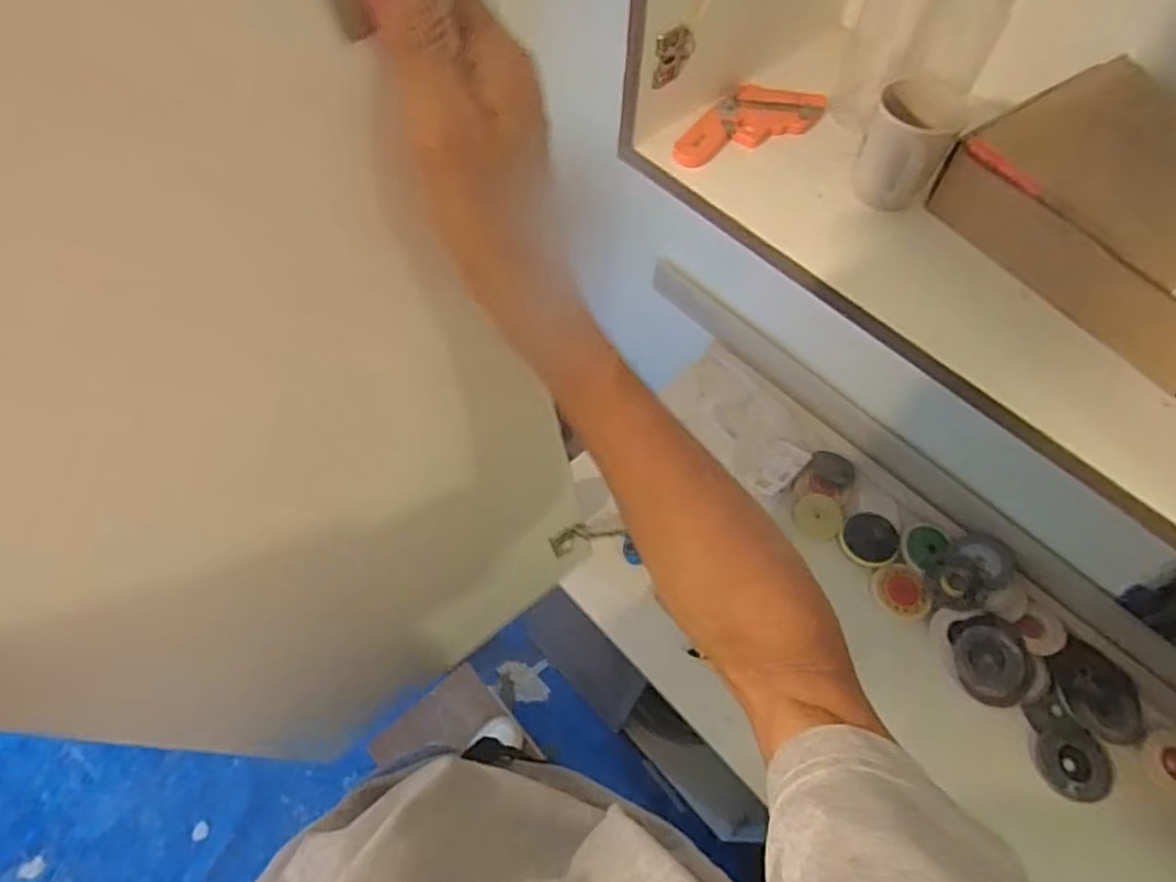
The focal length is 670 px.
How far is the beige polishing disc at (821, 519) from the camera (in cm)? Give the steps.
Edges: (791, 516), (844, 516)
Actual size ≈ 8.9 cm
Size in the image = 844 - 791 = 53 px
Distance = focal length · actual size / size in the image = 670 · 8.9 / 53 = 112.5 cm
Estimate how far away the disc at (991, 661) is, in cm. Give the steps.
Edges: (991, 614), (992, 706)
Actual size ≈ 14.2 cm
Size in the image = √((992 - 991)² + (706 - 614)²) = 92 px
Distance = focal length · actual size / size in the image = 670 · 14.2 / 92 = 103.4 cm
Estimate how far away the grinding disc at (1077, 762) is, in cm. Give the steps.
Edges: (1033, 762), (1111, 762)
Actual size ≈ 11.4 cm
Size in the image = 1111 - 1033 = 78 px
Distance = focal length · actual size / size in the image = 670 · 11.4 / 78 = 97.9 cm
